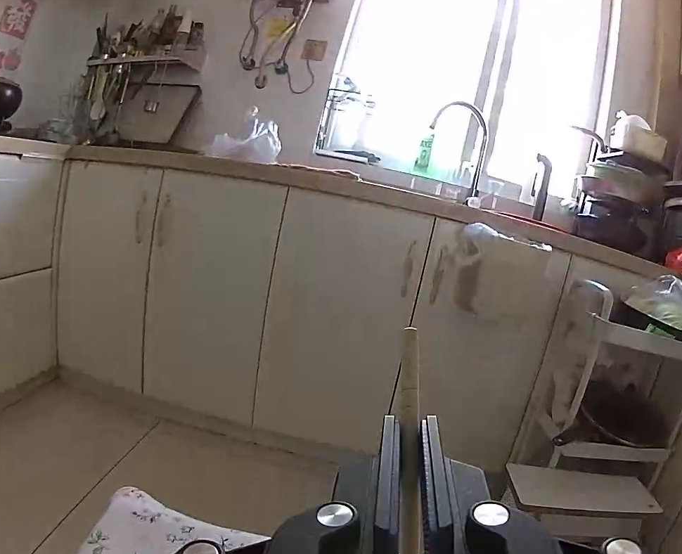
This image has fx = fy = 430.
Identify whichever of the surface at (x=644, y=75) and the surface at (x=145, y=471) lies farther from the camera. surface at (x=644, y=75)
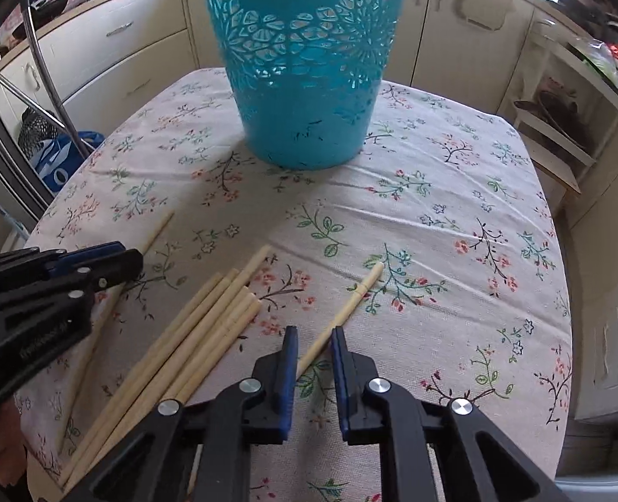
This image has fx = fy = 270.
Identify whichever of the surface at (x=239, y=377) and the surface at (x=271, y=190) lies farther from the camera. surface at (x=271, y=190)
